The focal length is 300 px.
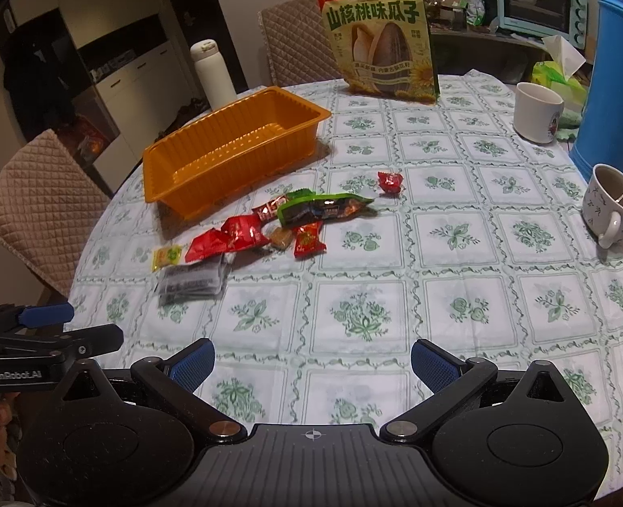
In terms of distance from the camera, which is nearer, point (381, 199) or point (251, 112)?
point (381, 199)

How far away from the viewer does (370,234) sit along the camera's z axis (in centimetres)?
31.6

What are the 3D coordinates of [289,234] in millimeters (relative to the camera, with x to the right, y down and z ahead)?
(-24, -20, 325)

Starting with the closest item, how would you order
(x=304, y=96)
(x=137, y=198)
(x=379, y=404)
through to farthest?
1. (x=379, y=404)
2. (x=137, y=198)
3. (x=304, y=96)

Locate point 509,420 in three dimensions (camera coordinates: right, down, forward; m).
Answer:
(0.045, 0.037, 0.049)

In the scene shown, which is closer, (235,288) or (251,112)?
(235,288)

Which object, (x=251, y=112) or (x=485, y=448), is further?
(x=251, y=112)

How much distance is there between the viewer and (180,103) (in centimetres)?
259.1

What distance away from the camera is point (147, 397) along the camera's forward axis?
0.241 ft

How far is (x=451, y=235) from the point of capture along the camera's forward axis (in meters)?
0.292

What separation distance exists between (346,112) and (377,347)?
426mm

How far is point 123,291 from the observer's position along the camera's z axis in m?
0.343

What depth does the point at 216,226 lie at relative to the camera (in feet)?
1.231

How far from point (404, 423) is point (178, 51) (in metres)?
3.458

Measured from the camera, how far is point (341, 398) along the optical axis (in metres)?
0.217

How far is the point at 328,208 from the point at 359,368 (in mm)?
170

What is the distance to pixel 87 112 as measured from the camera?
5.390ft

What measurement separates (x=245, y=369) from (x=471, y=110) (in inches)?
21.44

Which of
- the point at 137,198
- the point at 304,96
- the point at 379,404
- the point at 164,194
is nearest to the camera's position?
the point at 379,404

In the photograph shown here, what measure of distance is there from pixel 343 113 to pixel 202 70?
340 millimetres

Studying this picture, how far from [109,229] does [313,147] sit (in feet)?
1.237

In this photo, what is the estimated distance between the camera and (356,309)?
0.264 metres

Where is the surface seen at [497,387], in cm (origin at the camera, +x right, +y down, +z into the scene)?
(5.7, 4.0, 7.3)
